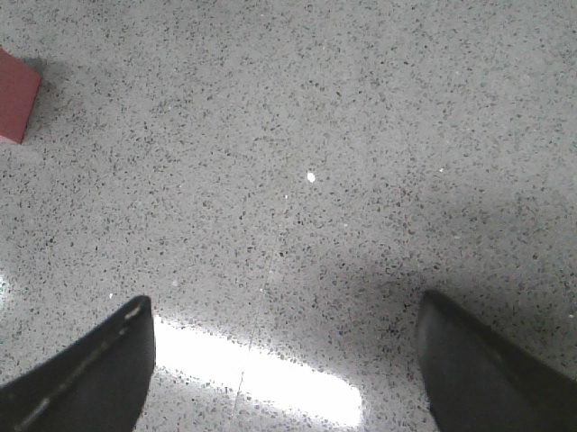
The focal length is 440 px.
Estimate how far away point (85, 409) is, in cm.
7.8
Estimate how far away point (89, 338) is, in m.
0.090
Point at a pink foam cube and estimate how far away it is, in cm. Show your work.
Pixel: (19, 80)
Endpoints: (20, 60), (20, 142)
Size in pixels = 142 - 60 = 82 px
Actual size ≈ 6.2 cm
Distance from the camera = focal length · actual size / size in pixels = 440 · 6.2 / 82 = 33.3 cm
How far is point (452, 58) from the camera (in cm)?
30.1
